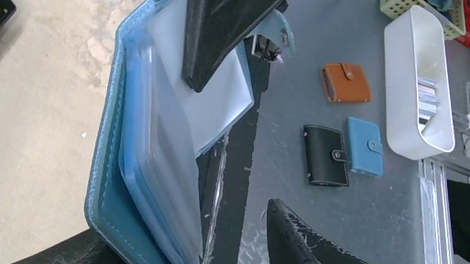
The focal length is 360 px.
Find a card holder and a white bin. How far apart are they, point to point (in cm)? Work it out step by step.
Card holder: at (326, 154), depth ≈ 61.5 cm
White bin: at (413, 37), depth ≈ 73.7 cm
Gap across the image ≈ 32.5 cm
Depth gap = 73.7 - 61.5 = 12.2 cm
Straight-line distance = √(gap across the image² + depth gap²) = √(32.5² + 12.2²) = 34.7 cm
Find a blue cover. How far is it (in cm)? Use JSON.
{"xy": [365, 144], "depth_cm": 67.0}
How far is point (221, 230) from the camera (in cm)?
50.8
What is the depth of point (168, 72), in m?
0.160
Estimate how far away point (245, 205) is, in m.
0.538
